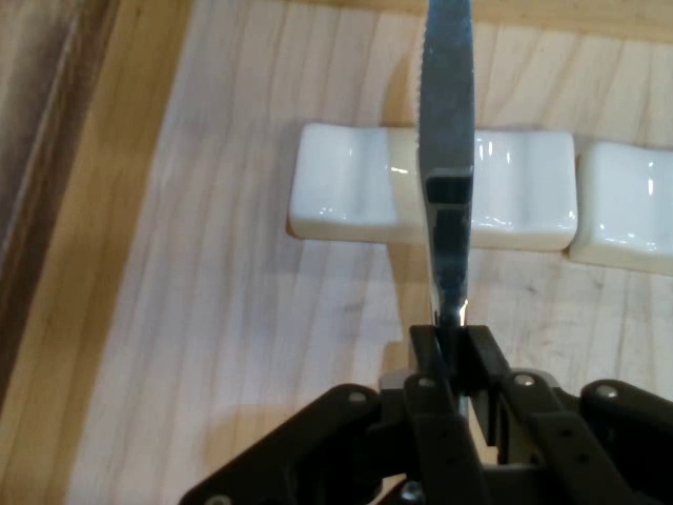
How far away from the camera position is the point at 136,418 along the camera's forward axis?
24.4 centimetres

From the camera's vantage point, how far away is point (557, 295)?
0.243 metres

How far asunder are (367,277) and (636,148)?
0.111 metres

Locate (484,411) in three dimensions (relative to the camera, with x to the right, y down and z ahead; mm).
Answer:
(35, 38, 150)

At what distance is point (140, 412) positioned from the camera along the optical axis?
0.244m

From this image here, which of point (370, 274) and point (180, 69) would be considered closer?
point (370, 274)

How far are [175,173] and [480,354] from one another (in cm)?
16.1

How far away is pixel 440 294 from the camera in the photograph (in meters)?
0.177

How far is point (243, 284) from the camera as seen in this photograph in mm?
253

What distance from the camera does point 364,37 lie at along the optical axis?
0.275 metres

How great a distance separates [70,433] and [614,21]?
26.8 centimetres

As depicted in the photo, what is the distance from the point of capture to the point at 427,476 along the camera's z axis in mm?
98

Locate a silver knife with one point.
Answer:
(445, 137)

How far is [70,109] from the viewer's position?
16.6 cm

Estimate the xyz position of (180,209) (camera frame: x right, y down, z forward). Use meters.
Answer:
(-0.065, -0.017, 0.263)

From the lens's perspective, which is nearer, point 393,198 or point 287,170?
point 393,198
